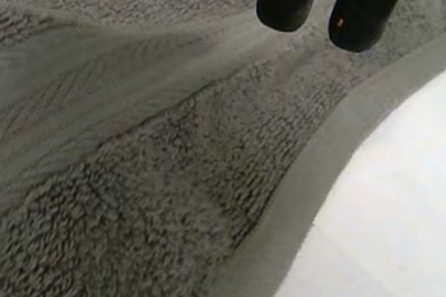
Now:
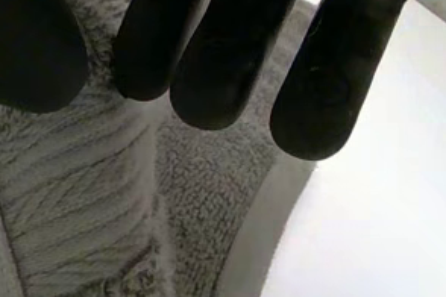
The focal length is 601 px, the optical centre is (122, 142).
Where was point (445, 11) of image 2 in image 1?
out of view
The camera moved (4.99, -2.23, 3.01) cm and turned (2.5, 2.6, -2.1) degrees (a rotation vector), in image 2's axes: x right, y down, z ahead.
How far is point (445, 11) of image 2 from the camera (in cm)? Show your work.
In image 1: out of view, so can't triangulate
Estimated depth ≈ 58.8 cm
